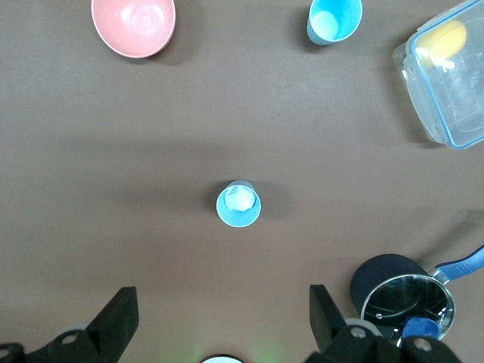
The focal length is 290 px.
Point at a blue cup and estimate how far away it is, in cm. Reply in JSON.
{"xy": [239, 200], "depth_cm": 56.8}
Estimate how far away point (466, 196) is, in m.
0.568
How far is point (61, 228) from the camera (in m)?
0.612
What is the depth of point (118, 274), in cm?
63.6
